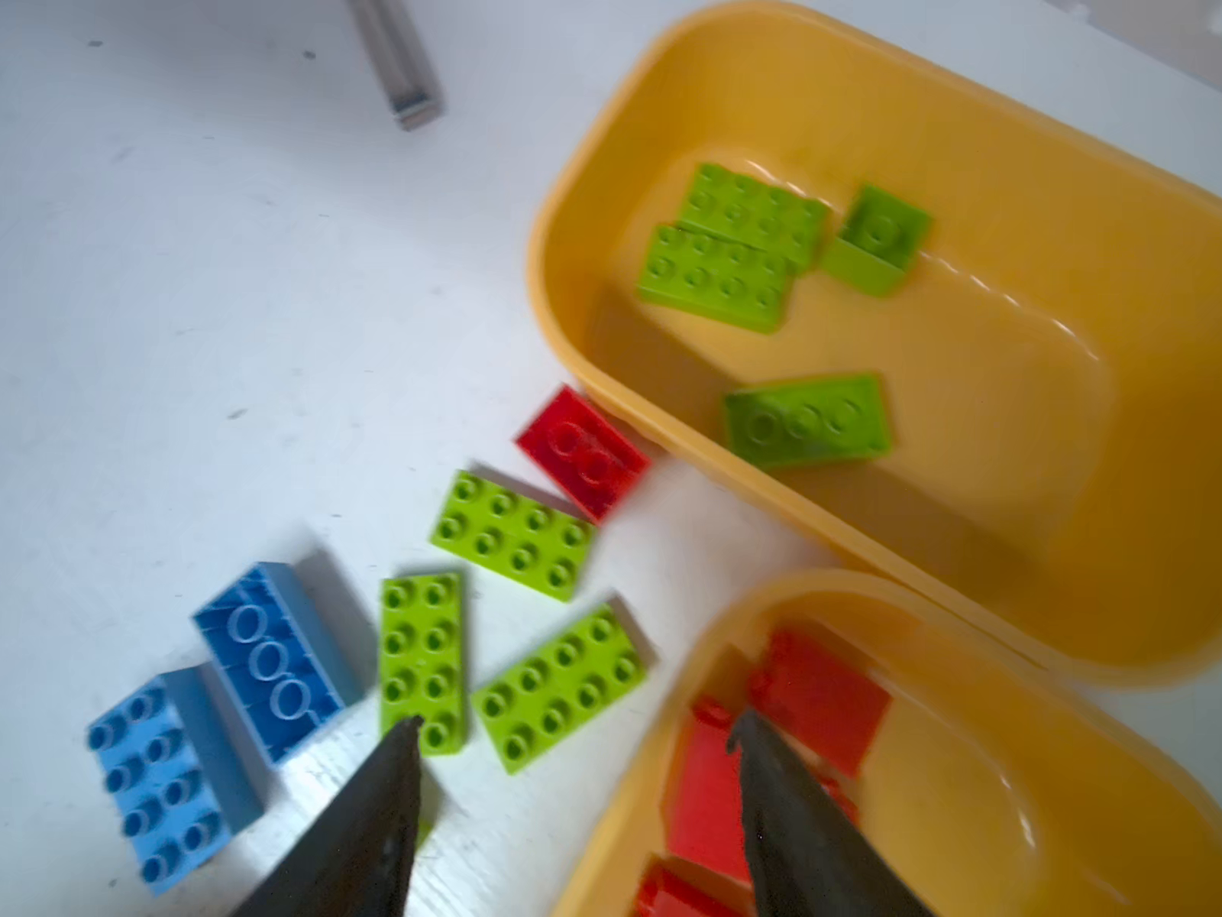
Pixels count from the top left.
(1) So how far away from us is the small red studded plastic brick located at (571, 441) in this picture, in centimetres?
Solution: 21.0 cm, roughly.
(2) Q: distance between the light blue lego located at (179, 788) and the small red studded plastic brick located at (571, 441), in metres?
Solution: They're about 0.186 m apart.
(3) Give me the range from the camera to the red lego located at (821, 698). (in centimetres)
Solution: The depth is 18.4 cm.
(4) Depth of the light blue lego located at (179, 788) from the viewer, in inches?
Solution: About 7.4 in from the camera.
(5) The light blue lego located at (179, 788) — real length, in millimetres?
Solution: My estimate is 62 mm.
